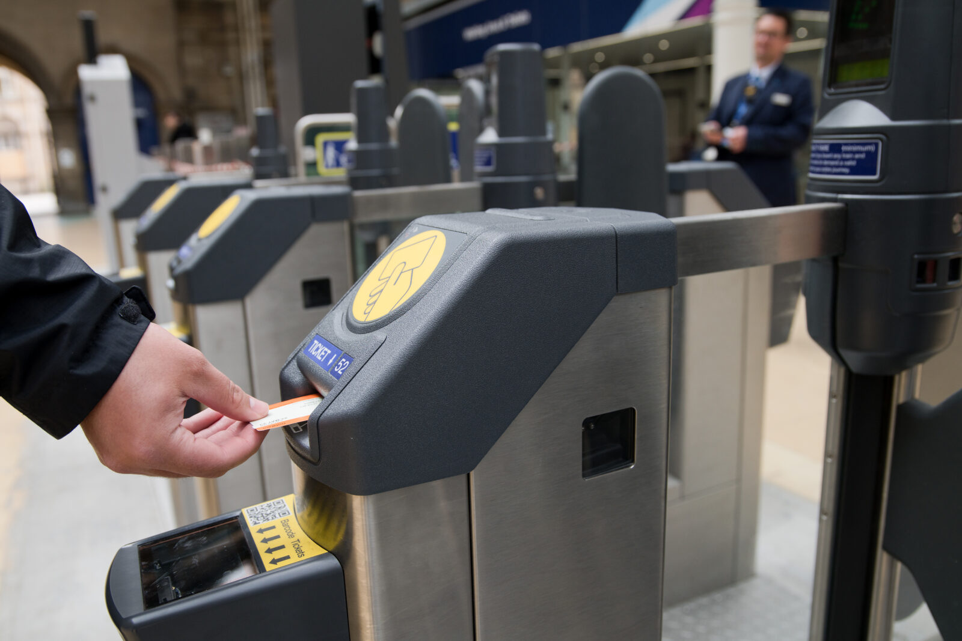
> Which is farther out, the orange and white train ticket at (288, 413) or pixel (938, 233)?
Pixel (938, 233)
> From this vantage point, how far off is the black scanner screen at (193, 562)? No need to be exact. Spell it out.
Eighty-five centimetres
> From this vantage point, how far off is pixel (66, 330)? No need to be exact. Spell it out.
Eighty-two centimetres
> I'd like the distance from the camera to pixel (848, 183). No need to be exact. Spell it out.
One hundred four centimetres
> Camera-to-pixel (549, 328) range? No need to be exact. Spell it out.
Eighty-three centimetres
